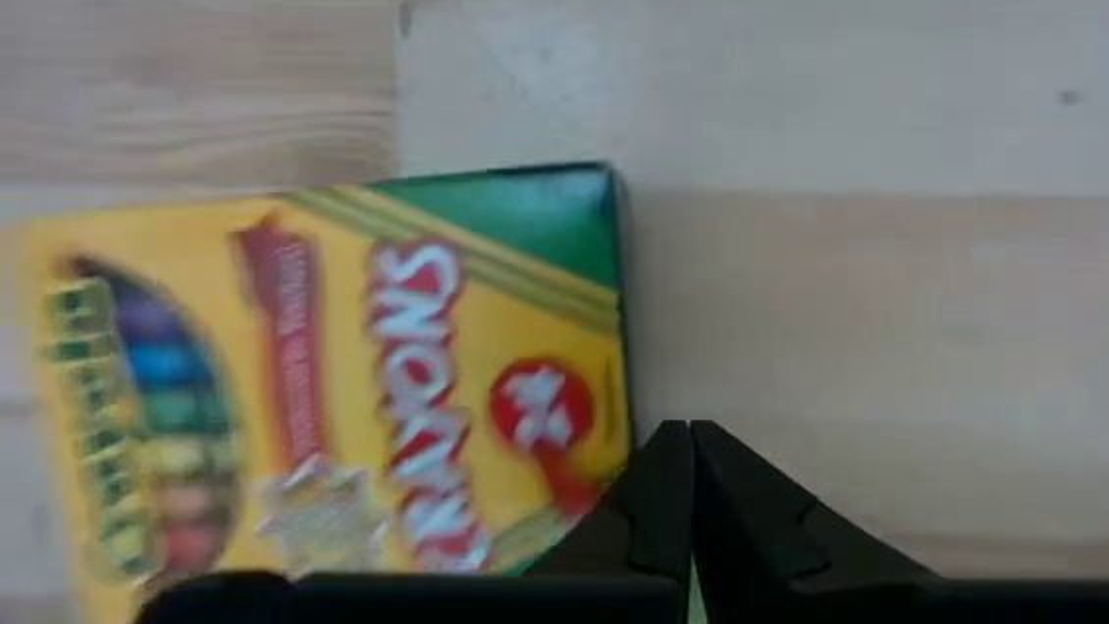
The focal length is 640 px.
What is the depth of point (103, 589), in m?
0.105
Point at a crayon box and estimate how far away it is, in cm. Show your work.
Position in the image: (336, 373)
Edge pixels: (51, 428), (627, 369)
Size in the image = √((627 − 51)² + (428 − 369)²) = 579 px
Physical size ≈ 9.3 cm
Depth = focal length × physical size ÷ size in the image = 640 × 9.3 ÷ 579 = 10.3 cm
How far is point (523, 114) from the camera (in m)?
0.118
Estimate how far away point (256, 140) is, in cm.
12.0
